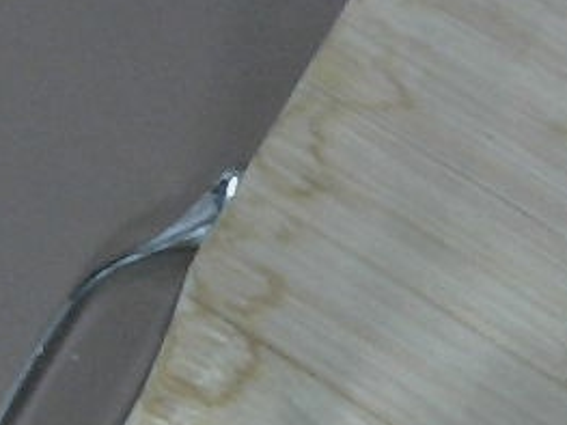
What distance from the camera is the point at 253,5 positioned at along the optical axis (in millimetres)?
198

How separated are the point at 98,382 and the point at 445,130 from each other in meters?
0.09

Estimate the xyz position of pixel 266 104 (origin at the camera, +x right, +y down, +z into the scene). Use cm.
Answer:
(-0.3, -2.1, 19.7)

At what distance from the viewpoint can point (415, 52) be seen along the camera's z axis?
0.18 metres

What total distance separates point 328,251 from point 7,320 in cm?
7.0

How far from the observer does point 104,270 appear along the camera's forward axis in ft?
0.66

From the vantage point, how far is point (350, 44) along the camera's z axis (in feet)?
0.59

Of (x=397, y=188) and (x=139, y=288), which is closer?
(x=397, y=188)

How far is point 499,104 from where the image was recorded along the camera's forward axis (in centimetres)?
17.5

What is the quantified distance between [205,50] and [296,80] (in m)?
0.02

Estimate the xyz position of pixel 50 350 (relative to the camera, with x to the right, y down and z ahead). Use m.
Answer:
(-0.046, 0.027, 0.206)

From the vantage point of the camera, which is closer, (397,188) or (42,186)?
(397,188)

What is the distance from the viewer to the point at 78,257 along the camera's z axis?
8.10 inches

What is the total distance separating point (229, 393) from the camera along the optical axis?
185 mm

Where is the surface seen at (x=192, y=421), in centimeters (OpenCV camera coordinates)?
(-1.6, 3.8, 18.7)

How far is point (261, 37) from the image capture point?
7.78 inches

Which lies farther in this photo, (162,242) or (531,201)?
(162,242)

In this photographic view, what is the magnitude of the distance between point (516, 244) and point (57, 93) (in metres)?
0.10

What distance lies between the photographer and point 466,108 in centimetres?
17.6

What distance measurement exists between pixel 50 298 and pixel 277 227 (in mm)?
53

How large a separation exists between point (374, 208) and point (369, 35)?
0.103 ft
